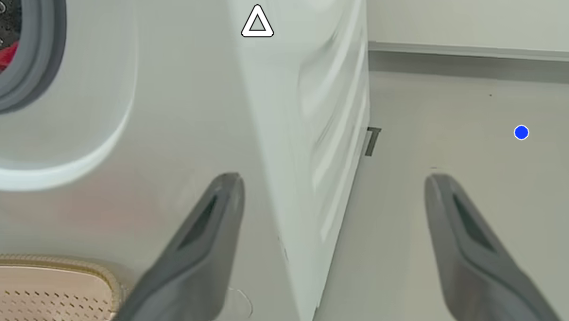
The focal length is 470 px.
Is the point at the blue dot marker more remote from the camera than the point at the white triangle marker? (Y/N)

Y

